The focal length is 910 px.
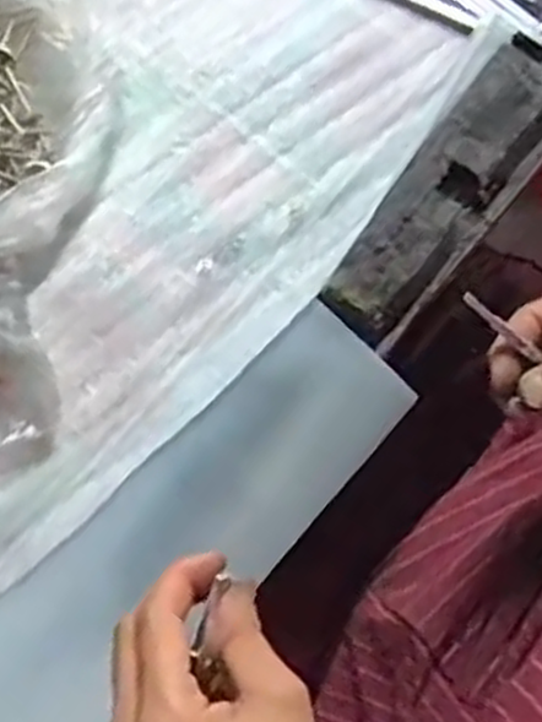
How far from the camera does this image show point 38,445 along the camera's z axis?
44.7 cm

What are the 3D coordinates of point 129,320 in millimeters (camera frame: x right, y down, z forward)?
(-73, -21, 467)

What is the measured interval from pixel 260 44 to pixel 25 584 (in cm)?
31.1

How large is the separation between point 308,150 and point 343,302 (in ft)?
0.308

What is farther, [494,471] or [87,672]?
[494,471]

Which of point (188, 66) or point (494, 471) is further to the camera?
point (494, 471)

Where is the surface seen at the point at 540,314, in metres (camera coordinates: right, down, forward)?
(0.124, -0.022, 0.429)

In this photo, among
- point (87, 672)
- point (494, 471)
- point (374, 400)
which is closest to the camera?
point (87, 672)

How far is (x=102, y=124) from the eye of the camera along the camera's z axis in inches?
18.33

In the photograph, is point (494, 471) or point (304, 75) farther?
point (494, 471)

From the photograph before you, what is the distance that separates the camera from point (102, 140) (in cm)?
46.8

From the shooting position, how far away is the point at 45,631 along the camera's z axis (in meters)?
0.427

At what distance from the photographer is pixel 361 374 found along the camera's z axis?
0.470 metres

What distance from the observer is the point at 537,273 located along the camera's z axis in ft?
2.144

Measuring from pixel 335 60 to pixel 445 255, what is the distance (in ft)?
0.427

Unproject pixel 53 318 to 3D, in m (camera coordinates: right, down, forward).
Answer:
(-0.113, -0.022, 0.467)

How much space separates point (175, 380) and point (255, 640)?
0.144 meters

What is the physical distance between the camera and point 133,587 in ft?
1.467

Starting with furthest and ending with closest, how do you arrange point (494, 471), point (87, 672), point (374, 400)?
point (494, 471) → point (374, 400) → point (87, 672)

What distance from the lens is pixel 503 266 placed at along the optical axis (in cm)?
64.9

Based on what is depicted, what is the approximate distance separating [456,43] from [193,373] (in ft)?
0.781

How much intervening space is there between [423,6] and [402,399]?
0.748 feet

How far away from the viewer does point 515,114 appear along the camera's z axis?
49.0cm
